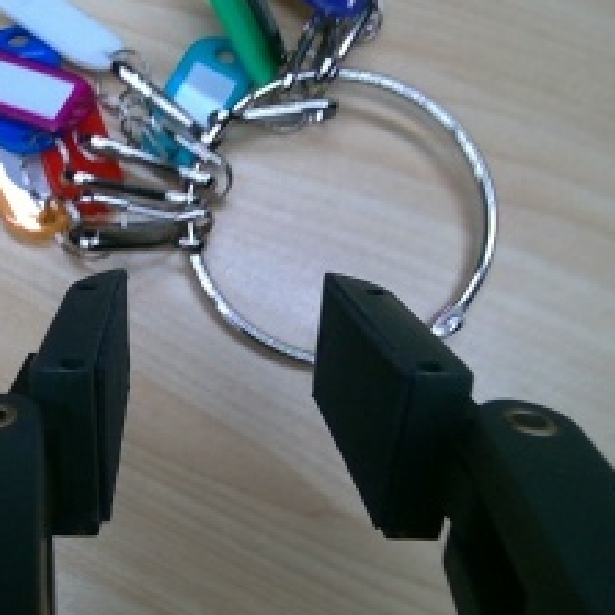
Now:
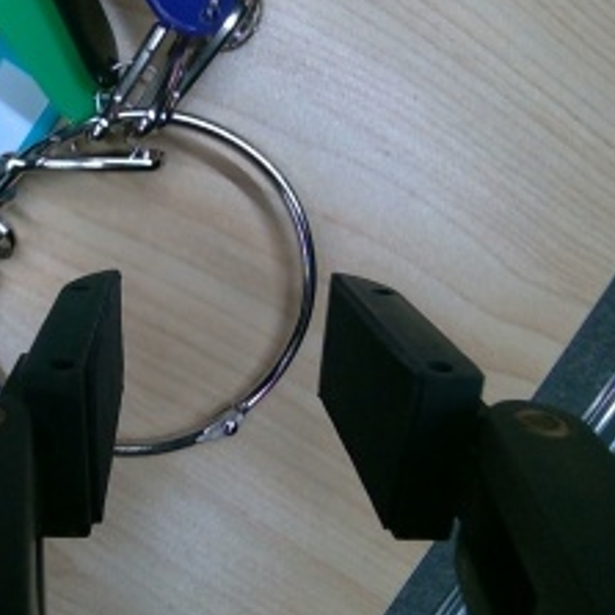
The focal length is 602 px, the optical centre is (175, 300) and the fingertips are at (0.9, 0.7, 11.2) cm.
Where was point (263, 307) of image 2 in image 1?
[446, 225]
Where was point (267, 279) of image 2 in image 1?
[442, 202]
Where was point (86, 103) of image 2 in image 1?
[269, 73]
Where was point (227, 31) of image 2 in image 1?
[360, 25]
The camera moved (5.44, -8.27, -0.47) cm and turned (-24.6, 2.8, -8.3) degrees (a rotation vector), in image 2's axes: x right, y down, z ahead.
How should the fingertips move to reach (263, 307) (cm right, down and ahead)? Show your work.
In image 1: (446, 225)
Lens distortion: small
Corrected for the turn = (446, 225) rotated by (24.6, -2.8, 8.3) degrees = (477, -18)
Disparity in y = -18 - 307 = -325 px
Pixels from centre = -18 - 300 = -318 px
Depth = (focal length · move down - pixels from centre · move ahead) / disparity = (602 · (-8.27) - (-318) · (-0.47)) / (-325) = (-4978.54 - 149.46) / (-325) = -5128 / (-325) = 15.8 cm
Right of the camera = (x - centre x) · depth / focal length = (263 - 175) · 15.8 / 602 = 2.3 cm
Down from the camera = (y - centre y) · depth / focal length = (307 - 300) · 15.8 / 602 = 0.2 cm
Offset = (right, down, depth) - fingertips = (2.3, 0.2, 15.8) - (0.9, 0.7, 11.2) = (1.4, -0.5, 4.6) cm
Between the fingers? no
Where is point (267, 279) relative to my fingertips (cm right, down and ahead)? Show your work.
In image 1: (442, 202)
Lens distortion: small
Corrected for the turn = (442, 202) rotated by (24.6, -2.8, 8.3) degrees = (482, -49)
Disparity in y = -49 - 279 = -328 px
Pixels from centre = -49 - 300 = -349 px
Depth = (focal length · move down - pixels from centre · move ahead) / disparity = (602 · (-8.27) - (-349) · (-0.47)) / (-328) = (-4978.54 - 164.03) / (-328) = -5142.57 / (-328) = 15.7 cm
Right of the camera = (x - centre x) · depth / focal length = (267 - 175) · 15.7 / 602 = 2.4 cm
Down from the camera = (y - centre y) · depth / focal length = (279 - 300) · 15.7 / 602 = -0.5 cm
Offset = (right, down, depth) - fingertips = (2.4, -0.5, 15.7) - (0.9, 0.7, 11.2) = (1.5, -1.2, 4.5) cm
Between the fingers? no
